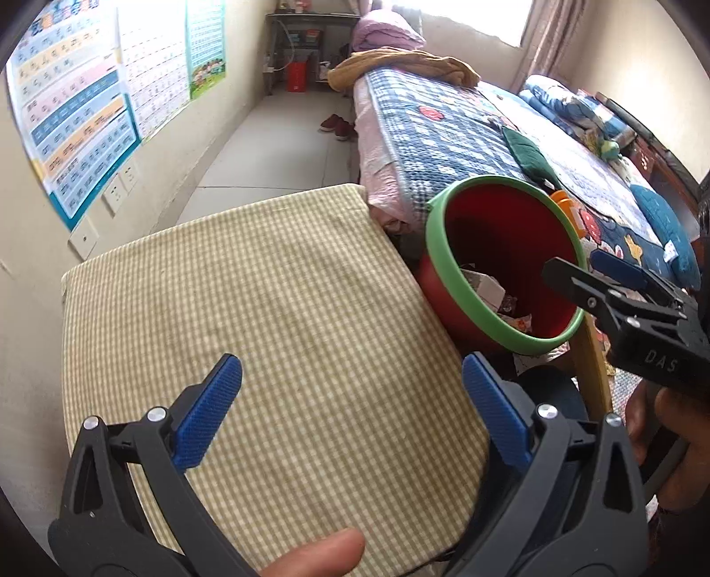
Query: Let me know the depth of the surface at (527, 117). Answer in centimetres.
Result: 101.9 centimetres
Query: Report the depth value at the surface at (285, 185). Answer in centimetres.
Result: 111.8 centimetres
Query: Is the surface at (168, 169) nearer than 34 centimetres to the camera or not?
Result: no
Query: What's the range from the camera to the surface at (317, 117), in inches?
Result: 61.2 inches
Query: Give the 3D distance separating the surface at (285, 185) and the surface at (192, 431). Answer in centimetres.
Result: 117.1 centimetres
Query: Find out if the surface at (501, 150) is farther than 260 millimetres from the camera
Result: yes
